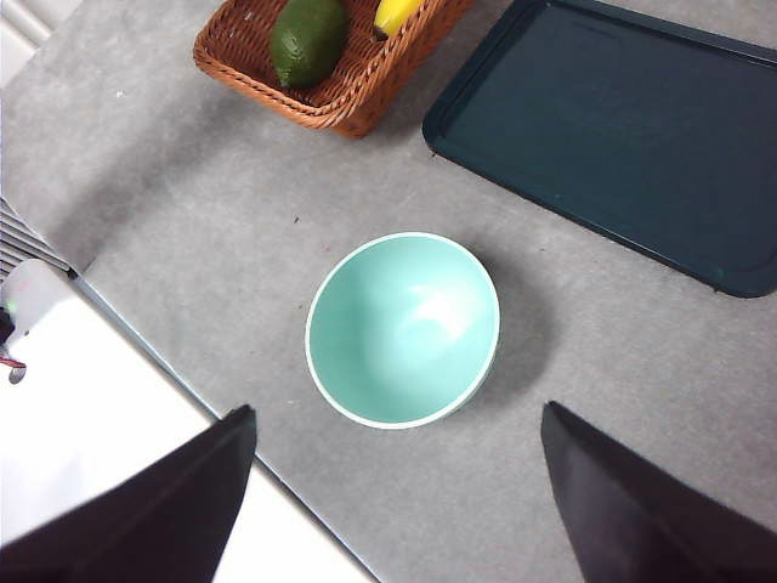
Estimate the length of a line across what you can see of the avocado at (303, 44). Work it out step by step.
Actual size ~ 6.3 cm
Edges: (270, 44), (345, 44)
Size in pixels = 345 - 270 = 75 px
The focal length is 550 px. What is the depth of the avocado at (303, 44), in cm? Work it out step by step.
Depth = focal length * actual size / size in pixels = 550 * 6.3 / 75 = 46.2 cm
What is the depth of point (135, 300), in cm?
46.8
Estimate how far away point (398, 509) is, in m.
0.335
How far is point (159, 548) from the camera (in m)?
0.083
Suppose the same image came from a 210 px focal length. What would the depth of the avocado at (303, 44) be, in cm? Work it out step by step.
Depth = focal length * actual size / size in pixels = 210 * 6.3 / 75 = 17.6 cm
